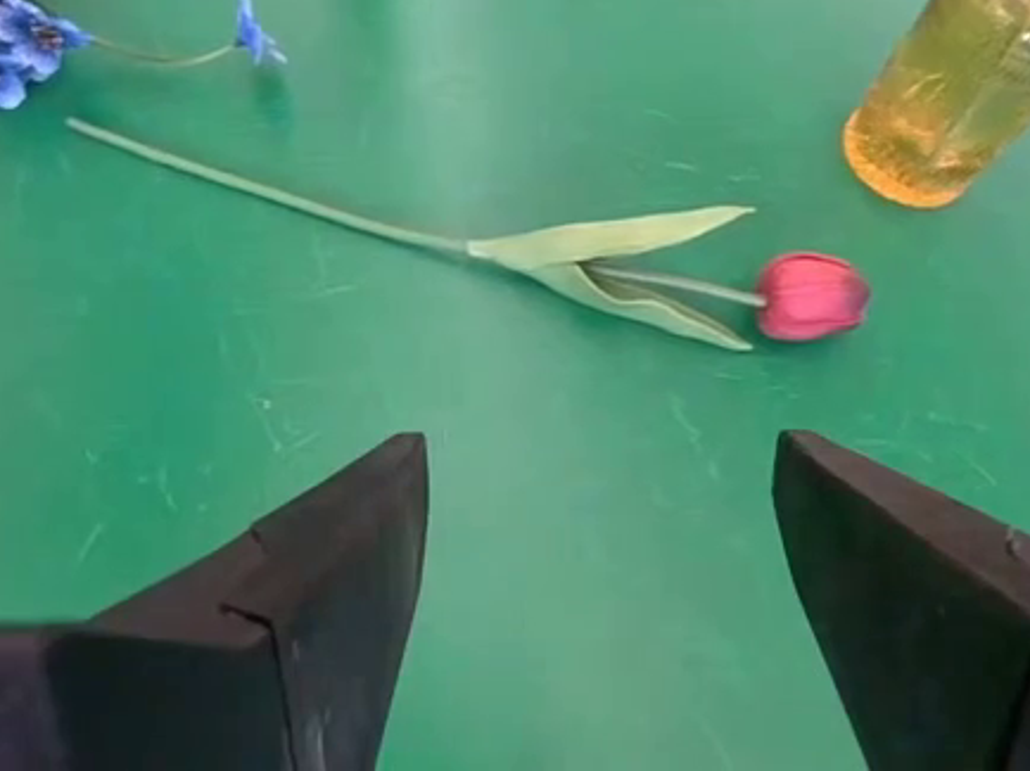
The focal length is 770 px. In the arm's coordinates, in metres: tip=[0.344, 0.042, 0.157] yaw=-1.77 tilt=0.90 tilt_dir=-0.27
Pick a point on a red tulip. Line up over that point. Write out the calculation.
Red tulip: at (815, 288)
Where the gripper would land: (508, 657)
Offset right in the image ≈ 0.114 m
Offset up in the image ≈ 0.130 m
Image right, in the arm's axes = (cos(yaw), sin(yaw)) = (cos(-1.77), sin(-1.77)) = (-0.198, -0.980)
Image up, in the arm's axes = (-sin(yaw), cos(yaw)) = (0.980, -0.198)
Move = offset right * image right + offset up * image up = 0.114 * (-0.198, -0.980) + 0.130 * (0.980, -0.198) = (0.105, -0.137) m
New position = tip + move = (0.344, 0.042) + (0.105, -0.137) = (0.449, -0.095) m
Distance to move = sqrt(0.105^2 + (-0.137)^2) = 0.173 m
Lined up to begin with (within 0.02 m)? 0.173 >= 0.02, so no
